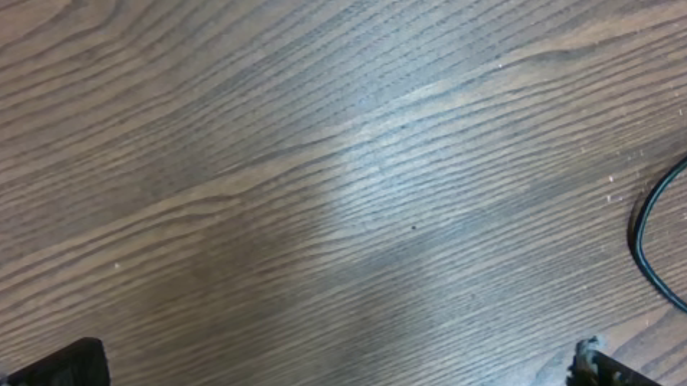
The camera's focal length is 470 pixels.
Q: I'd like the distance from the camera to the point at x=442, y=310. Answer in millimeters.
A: 255 millimeters
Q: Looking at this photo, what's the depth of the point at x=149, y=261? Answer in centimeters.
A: 25.0 centimeters
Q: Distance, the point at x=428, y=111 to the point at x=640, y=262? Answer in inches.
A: 5.7 inches
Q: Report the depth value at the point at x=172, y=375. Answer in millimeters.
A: 252 millimeters
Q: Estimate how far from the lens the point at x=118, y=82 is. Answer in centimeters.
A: 24.7 centimeters
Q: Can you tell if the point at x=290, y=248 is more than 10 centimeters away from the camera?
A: Yes
